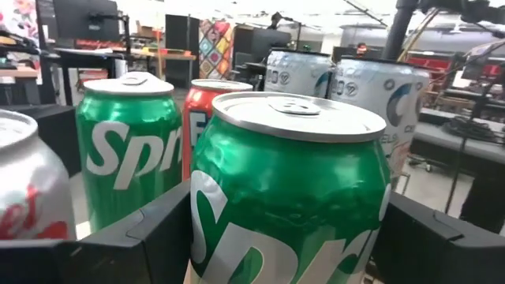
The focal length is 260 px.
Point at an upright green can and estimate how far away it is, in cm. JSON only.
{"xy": [288, 189], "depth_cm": 5.9}
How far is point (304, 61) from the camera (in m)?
0.210
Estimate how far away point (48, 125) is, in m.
1.787
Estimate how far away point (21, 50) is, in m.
2.224
